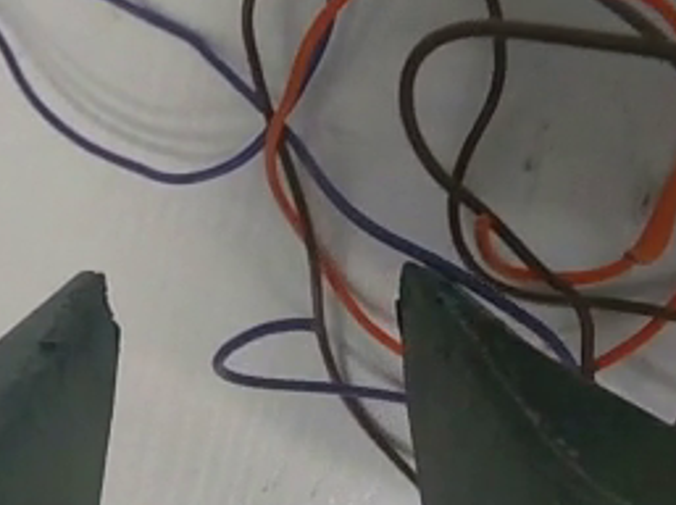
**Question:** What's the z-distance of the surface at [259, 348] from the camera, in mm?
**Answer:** Somewhere near 191 millimetres.

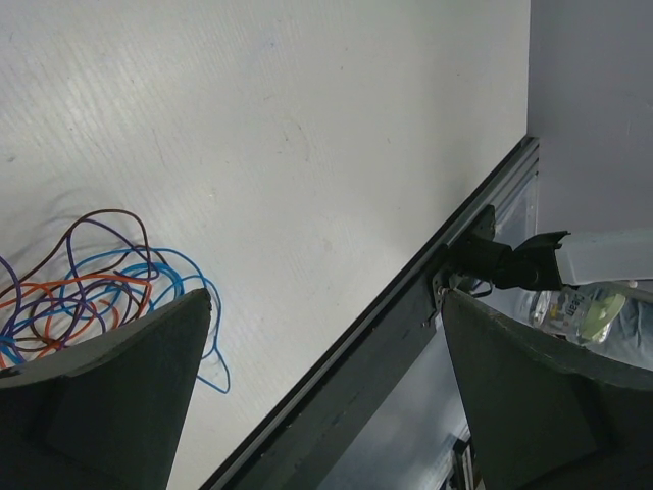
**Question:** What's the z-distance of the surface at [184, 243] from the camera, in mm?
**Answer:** Somewhere near 285 millimetres.

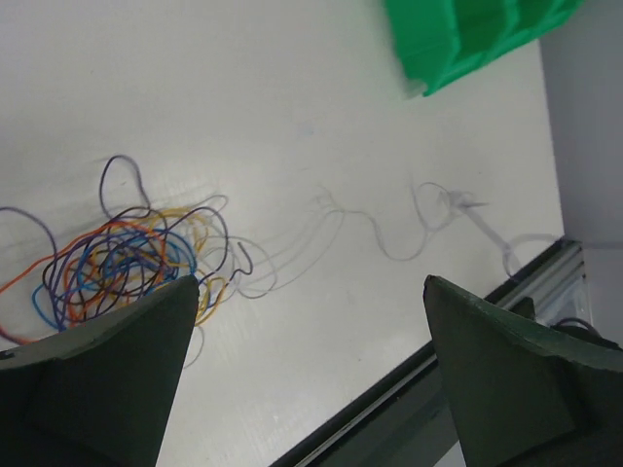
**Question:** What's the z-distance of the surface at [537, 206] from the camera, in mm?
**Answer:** Somewhere near 641 millimetres.

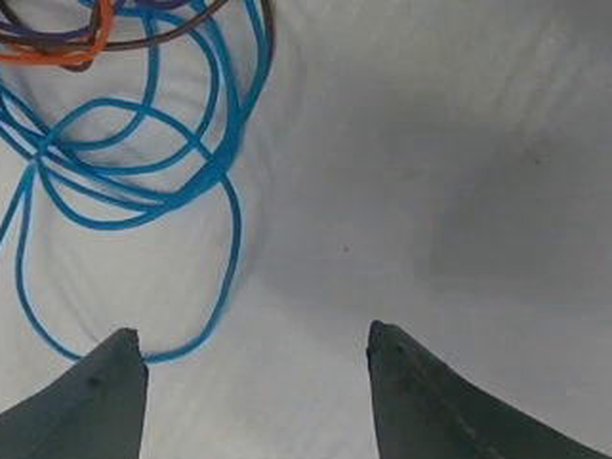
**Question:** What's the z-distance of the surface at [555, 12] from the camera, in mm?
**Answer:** Somewhere near 142 millimetres.

